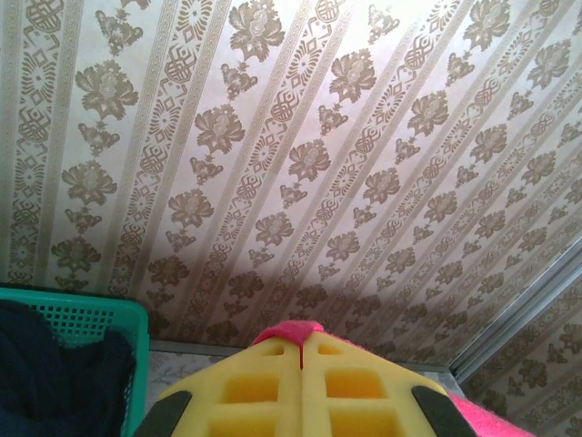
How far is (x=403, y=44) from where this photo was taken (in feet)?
1.53

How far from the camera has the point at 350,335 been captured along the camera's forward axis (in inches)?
32.53

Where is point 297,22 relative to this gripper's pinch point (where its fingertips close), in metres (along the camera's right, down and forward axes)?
(0.003, -0.272, 0.332)

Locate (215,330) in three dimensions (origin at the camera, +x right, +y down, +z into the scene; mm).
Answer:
(-161, 227, 717)

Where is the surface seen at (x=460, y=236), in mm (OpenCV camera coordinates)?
(336, 35, 711)

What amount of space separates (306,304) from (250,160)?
0.35 metres

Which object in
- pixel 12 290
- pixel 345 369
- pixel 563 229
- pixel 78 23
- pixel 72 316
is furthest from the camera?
pixel 563 229

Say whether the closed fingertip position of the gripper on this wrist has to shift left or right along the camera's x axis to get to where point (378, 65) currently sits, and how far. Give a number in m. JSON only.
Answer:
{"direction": "right", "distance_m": 0.113}

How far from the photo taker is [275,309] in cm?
72.0

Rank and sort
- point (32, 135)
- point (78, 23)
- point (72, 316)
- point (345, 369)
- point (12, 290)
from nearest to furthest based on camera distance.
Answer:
point (345, 369), point (78, 23), point (32, 135), point (12, 290), point (72, 316)

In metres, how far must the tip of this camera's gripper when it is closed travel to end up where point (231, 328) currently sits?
0.67

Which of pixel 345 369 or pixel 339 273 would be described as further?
pixel 339 273

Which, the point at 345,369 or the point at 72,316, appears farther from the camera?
the point at 72,316

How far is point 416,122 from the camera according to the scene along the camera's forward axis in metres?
0.54

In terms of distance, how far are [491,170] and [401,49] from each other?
0.974 ft

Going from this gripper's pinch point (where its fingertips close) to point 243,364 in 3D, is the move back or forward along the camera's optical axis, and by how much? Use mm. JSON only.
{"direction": "back", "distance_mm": 20}

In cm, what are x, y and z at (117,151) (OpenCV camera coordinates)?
(-23.6, -9.0, 47.1)

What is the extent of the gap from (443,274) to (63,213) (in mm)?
722

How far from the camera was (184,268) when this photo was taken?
60.9 centimetres

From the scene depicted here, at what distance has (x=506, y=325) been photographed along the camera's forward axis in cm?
91.4

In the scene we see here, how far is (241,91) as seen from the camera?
18.10 inches

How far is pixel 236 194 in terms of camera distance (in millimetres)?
547

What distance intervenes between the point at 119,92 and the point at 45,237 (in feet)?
0.84

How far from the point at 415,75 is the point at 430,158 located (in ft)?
0.48

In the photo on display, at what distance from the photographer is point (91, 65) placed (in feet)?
1.33

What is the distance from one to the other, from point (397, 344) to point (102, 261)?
0.70 meters

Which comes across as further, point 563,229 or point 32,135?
point 563,229
